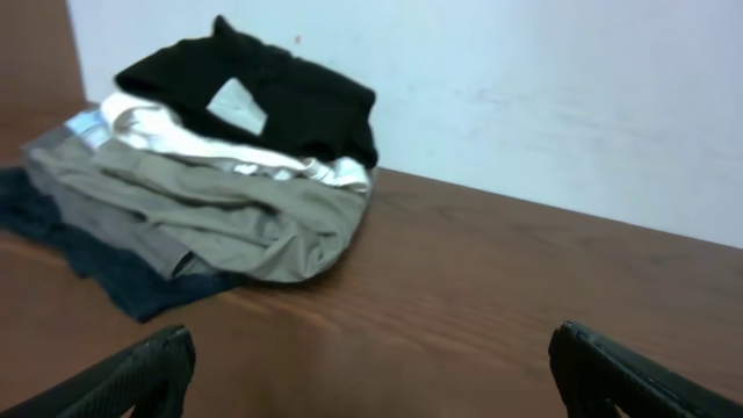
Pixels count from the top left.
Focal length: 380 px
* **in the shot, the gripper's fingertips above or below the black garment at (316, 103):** below
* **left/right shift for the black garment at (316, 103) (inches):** 2.3 to the left
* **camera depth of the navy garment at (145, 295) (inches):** 11.4
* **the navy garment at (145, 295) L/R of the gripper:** left
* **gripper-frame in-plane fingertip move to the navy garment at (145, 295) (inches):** 6.9 to the left and 4.5 down
